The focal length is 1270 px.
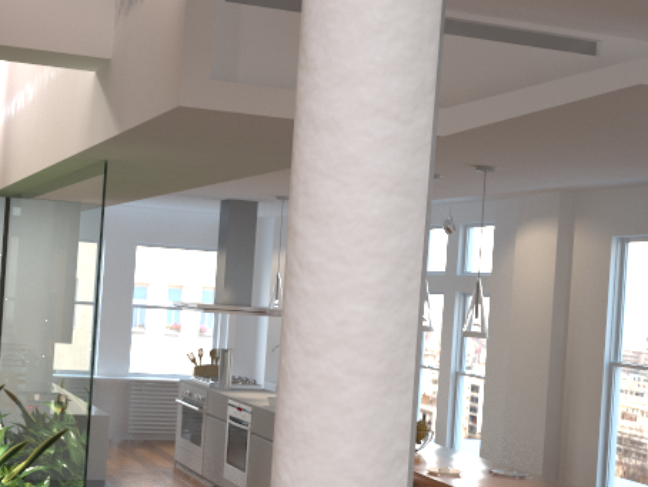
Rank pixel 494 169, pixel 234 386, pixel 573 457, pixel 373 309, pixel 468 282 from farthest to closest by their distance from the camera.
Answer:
pixel 468 282 > pixel 234 386 > pixel 573 457 > pixel 494 169 > pixel 373 309

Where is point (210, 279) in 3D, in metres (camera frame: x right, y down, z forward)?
(-1.28, 0.40, 14.24)

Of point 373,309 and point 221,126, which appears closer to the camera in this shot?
point 373,309

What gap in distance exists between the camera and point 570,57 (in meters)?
4.43

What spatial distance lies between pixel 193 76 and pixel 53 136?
250cm

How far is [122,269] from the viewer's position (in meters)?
13.7

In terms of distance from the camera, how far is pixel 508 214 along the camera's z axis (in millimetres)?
11609

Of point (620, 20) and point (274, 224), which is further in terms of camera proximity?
point (274, 224)

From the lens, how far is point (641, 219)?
9669 mm

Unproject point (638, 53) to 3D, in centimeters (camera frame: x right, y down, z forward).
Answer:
(112, -67, 453)

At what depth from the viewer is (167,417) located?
1390 cm

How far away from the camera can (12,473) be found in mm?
5722

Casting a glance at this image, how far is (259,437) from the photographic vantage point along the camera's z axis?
9.65 m

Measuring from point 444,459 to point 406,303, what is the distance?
7515 millimetres

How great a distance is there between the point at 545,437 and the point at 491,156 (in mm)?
4334

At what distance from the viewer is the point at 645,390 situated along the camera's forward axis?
9.57 m

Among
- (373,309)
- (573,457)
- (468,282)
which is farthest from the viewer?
(468,282)

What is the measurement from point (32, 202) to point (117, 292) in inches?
236

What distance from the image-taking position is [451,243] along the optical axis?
1265cm

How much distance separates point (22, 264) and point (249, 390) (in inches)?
140

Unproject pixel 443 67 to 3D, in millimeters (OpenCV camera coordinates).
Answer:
(398, -586, 4257)

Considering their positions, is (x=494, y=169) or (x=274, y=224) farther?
(x=274, y=224)

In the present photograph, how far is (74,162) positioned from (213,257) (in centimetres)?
839
